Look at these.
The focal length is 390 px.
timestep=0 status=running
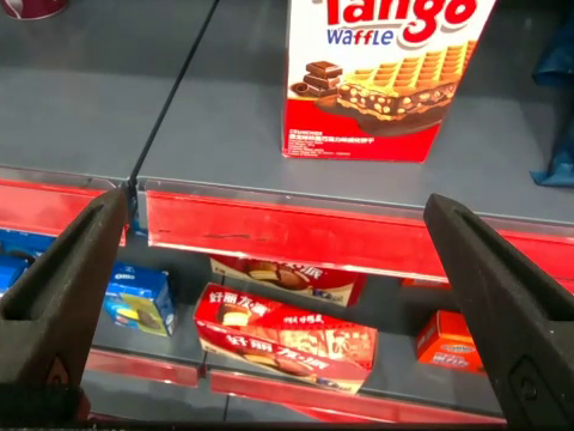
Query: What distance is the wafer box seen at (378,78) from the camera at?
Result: Depth: 22.7 centimetres.
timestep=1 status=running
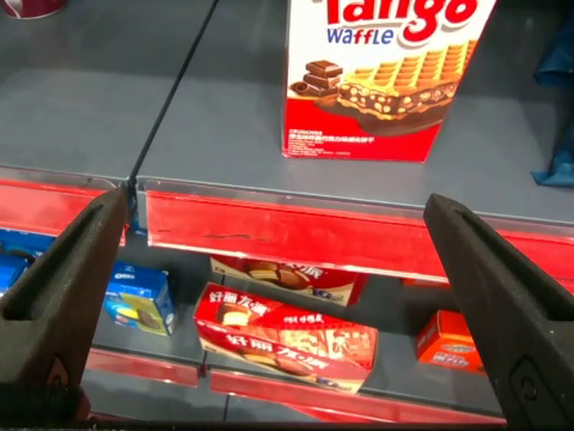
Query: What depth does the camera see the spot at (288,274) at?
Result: About 60.8 centimetres.
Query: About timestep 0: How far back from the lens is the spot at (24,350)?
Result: Looks like 6.4 centimetres.
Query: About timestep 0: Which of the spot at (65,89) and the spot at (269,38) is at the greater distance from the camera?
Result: I think the spot at (269,38).
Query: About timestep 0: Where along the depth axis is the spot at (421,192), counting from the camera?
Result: Roughly 26.1 centimetres from the viewpoint.
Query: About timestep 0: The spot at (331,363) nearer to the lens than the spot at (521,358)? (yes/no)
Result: No.
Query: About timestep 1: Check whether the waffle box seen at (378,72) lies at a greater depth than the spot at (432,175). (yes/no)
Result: No.
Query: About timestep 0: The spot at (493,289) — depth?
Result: Roughly 9.1 centimetres from the viewpoint.
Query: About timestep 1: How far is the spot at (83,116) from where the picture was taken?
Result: The spot at (83,116) sits about 29.9 centimetres away.
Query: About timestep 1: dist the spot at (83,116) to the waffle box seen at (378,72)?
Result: I get 22.7 centimetres.
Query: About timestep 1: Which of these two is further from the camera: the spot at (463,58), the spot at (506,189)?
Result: The spot at (506,189), by depth.
